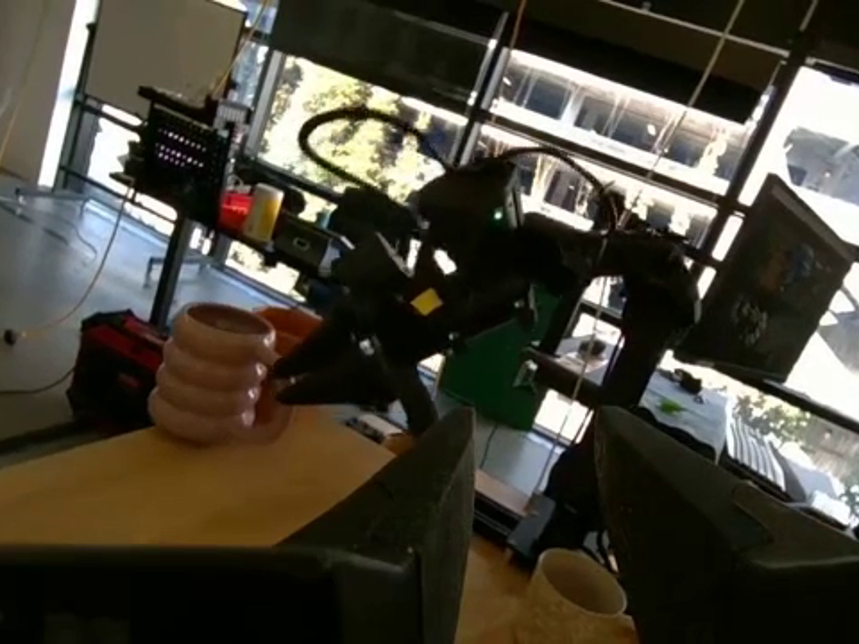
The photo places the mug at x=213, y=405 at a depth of five hundred millimetres.
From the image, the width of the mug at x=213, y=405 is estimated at ninety-five millimetres.
